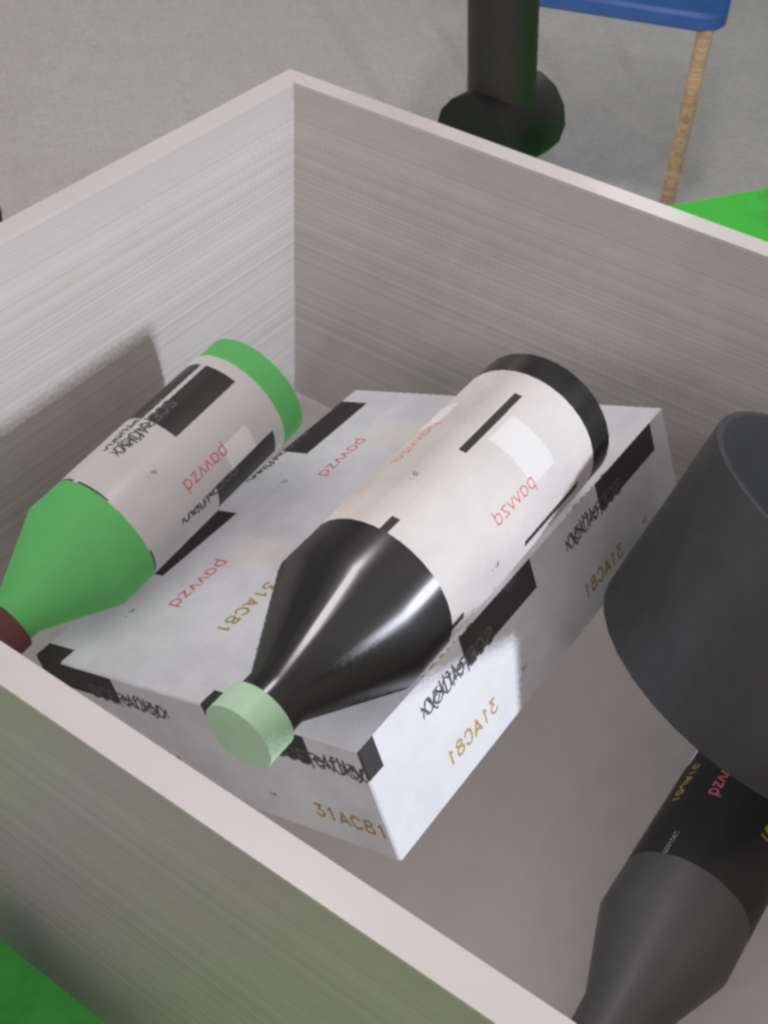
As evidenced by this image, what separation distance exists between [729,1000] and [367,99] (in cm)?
48.7

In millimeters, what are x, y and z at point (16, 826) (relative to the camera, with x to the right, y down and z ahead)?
(-133, 114, 453)

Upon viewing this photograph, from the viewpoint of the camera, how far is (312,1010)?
0.383 meters

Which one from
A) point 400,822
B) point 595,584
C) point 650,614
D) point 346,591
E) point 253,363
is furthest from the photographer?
point 253,363

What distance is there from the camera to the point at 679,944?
0.507 metres

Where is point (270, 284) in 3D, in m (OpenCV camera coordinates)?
(-0.069, -0.139, 0.764)

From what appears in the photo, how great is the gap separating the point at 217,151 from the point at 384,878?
38.2 cm

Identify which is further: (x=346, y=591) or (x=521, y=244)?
(x=521, y=244)

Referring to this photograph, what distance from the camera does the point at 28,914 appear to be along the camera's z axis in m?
0.507

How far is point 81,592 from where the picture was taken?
581mm

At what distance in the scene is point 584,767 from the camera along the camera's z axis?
0.634 metres

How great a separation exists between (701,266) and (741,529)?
171mm

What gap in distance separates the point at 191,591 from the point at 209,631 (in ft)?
0.136

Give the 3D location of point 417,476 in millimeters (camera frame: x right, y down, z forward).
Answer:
(13, -14, 494)

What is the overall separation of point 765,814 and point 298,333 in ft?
1.387

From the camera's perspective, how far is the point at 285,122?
0.705m

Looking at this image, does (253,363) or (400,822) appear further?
(253,363)

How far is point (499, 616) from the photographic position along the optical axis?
53.7 cm

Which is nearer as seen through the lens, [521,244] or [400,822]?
[400,822]

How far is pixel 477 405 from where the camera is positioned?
52.7cm

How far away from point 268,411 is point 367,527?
0.180 metres

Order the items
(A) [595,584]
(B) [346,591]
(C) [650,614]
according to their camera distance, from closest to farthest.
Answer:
(B) [346,591] < (C) [650,614] < (A) [595,584]

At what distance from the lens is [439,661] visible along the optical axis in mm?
507
